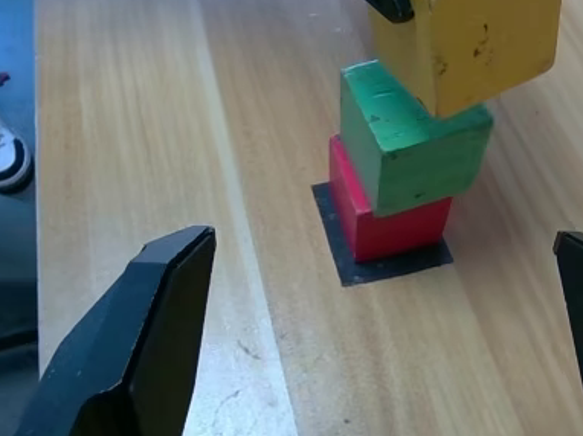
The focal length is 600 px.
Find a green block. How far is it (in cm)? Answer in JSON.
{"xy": [411, 139], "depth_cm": 19.3}
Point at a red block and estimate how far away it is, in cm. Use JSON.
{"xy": [383, 223], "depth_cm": 23.6}
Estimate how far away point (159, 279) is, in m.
0.10
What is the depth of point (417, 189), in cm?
21.6
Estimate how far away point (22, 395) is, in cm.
98.0
